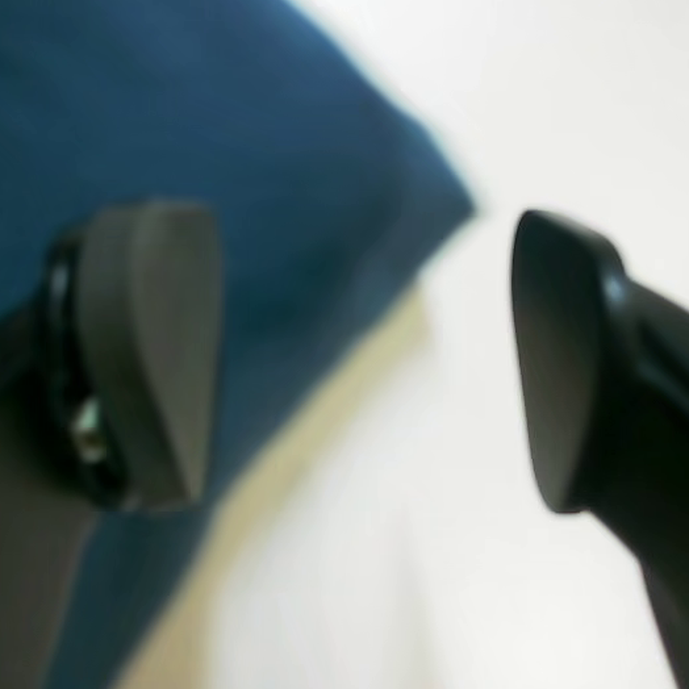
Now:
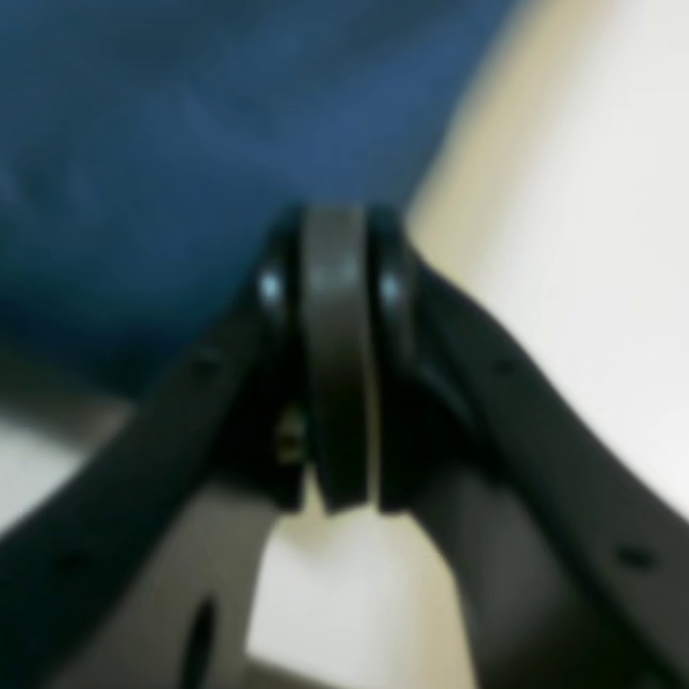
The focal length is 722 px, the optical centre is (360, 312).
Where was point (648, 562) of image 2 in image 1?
on the gripper
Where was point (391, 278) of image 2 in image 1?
moved
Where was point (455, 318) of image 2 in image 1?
on the gripper
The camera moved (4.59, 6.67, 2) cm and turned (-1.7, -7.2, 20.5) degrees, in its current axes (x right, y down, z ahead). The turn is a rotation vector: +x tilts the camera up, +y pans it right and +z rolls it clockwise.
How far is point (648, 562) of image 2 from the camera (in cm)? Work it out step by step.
Same point in image 1: it moves with the camera, so can't triangulate
Depth ≈ 5.8 cm
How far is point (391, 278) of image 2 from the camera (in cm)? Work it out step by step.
Same point in image 1: it moved, so can't triangulate
Depth ≈ 9.1 cm
